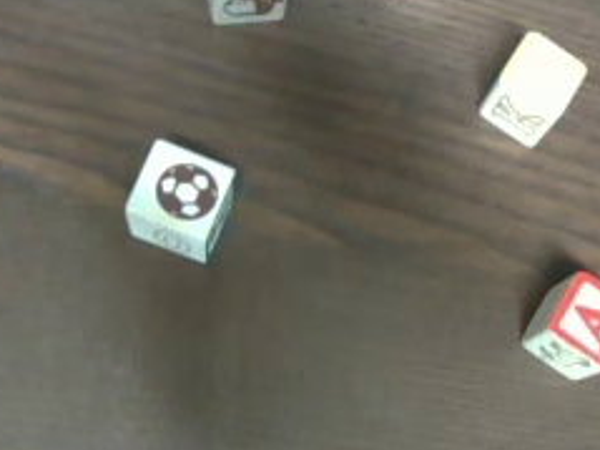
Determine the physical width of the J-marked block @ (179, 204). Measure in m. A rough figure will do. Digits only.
0.03
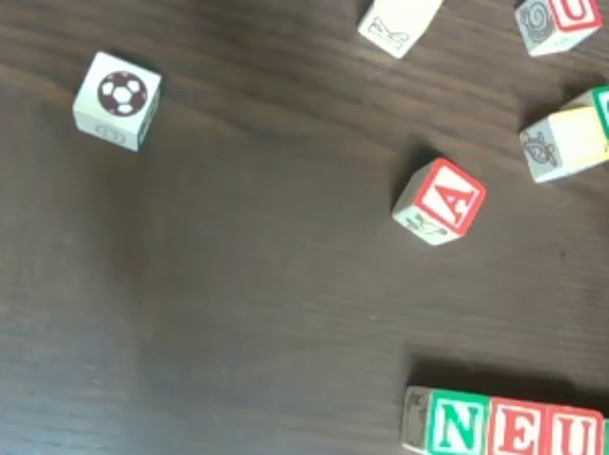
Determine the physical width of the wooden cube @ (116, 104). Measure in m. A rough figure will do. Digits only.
0.03
